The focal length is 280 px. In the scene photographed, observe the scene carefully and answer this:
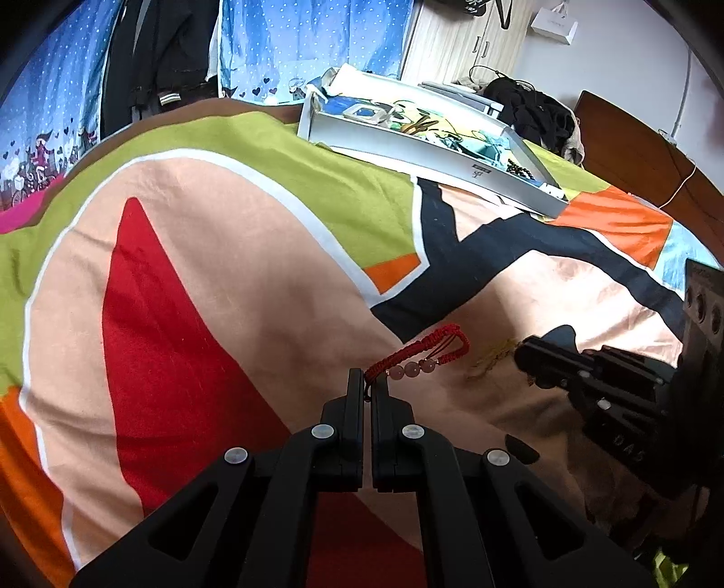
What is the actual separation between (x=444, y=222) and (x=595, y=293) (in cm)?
22.8

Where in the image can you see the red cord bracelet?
(423,353)

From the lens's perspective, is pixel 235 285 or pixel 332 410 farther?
pixel 235 285

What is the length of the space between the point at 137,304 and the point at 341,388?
0.451 feet

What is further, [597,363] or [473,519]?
[597,363]

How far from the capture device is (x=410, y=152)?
24.0cm

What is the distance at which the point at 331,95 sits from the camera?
1.008 feet

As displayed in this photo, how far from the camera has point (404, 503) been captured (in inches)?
4.55

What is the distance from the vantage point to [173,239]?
0.146 meters

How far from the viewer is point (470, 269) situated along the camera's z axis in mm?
226

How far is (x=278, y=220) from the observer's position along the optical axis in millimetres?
181

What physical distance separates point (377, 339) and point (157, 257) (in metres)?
0.158

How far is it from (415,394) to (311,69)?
3.237 ft

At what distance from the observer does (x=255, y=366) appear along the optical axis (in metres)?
0.153

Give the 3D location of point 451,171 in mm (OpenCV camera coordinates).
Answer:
(93, -141, 259)

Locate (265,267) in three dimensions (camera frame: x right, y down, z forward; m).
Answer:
(-0.064, -0.024, 0.173)

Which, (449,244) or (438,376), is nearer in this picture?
(438,376)

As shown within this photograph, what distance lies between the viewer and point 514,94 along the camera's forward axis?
2.164 ft
